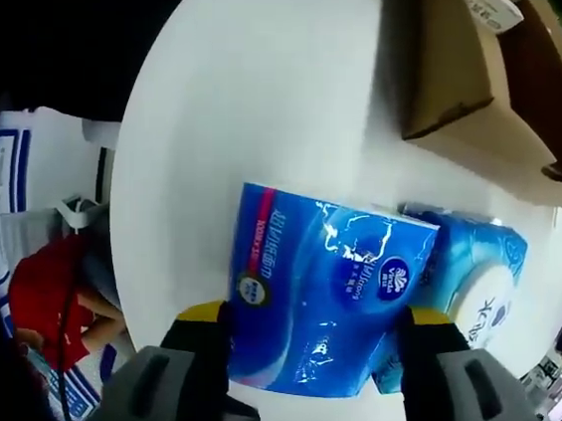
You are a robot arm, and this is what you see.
<question>What's the straight distance from the spot at (149, 105) over to the spot at (308, 273)? Use cm.</question>
<answer>roughly 20.4 cm</answer>
<question>Verify: the spot at (336, 72) has smaller depth from the camera than the spot at (149, 105).</question>
<answer>yes</answer>
<question>Based on this photo, what's the distance between the spot at (362, 373) and the spot at (389, 105)? Use cm.</question>
<answer>roughly 18.2 cm</answer>
<question>Depth-wise, the spot at (362, 373) or the spot at (389, 105): which comes first?</question>
<answer>the spot at (362, 373)</answer>
<question>The spot at (308, 273) or the spot at (294, 114), farther from camera?</question>
<answer>the spot at (294, 114)</answer>
<question>Give me the depth of the spot at (293, 355). Use cm.</question>
<answer>roughly 8.1 cm</answer>
